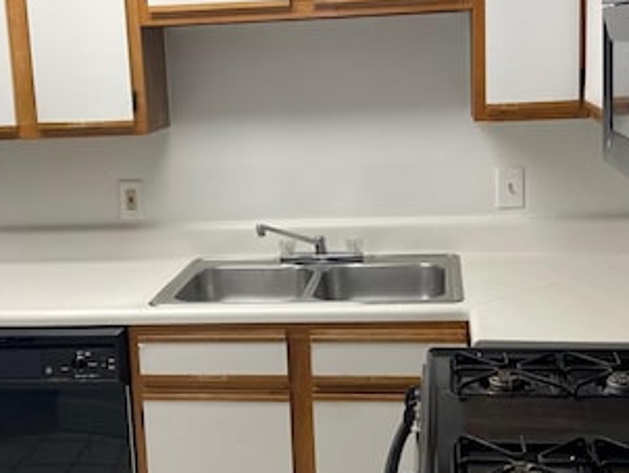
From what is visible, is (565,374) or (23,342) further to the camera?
(23,342)

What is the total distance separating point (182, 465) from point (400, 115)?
120cm

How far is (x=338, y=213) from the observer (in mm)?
3026

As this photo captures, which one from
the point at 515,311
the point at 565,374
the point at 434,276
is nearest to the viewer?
the point at 565,374

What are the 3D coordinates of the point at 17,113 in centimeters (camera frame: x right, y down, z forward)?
(-84, -35, 275)

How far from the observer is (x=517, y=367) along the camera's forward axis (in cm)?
197

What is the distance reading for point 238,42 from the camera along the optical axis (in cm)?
295

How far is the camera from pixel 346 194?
9.88 ft

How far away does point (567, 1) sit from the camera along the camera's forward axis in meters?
2.53

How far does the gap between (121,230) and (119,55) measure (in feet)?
2.06

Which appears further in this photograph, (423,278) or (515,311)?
(423,278)

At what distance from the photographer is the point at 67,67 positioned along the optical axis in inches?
107

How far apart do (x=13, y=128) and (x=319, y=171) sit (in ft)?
2.98

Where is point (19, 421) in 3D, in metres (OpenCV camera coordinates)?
(-0.79, 0.50, 2.61)

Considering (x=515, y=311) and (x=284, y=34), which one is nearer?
(x=515, y=311)

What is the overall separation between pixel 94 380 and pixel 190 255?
625 mm

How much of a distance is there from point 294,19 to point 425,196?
692 millimetres

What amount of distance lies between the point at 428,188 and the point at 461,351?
98 centimetres

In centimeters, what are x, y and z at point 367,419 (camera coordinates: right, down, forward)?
(14, 47, 251)

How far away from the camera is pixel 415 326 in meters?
2.45

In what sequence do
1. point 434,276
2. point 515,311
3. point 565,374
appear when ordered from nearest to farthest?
point 565,374 → point 515,311 → point 434,276

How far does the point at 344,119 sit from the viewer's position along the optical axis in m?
2.97

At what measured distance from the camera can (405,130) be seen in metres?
2.95
